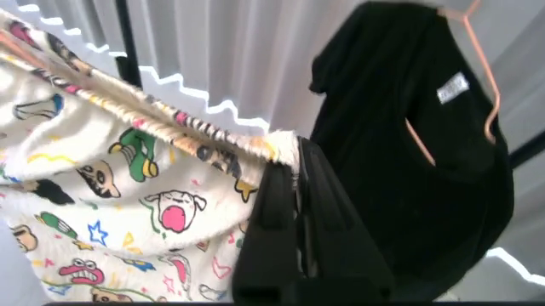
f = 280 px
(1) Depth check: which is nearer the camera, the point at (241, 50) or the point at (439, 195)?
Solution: That's the point at (439, 195).
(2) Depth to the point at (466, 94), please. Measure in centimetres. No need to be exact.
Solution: Depth: 30 cm.
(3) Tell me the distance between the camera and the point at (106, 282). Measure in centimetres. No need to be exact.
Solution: I'd estimate 31 cm.
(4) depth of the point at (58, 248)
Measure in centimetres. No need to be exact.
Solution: 30 cm.
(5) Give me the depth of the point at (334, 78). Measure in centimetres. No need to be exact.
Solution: Approximately 53 cm.
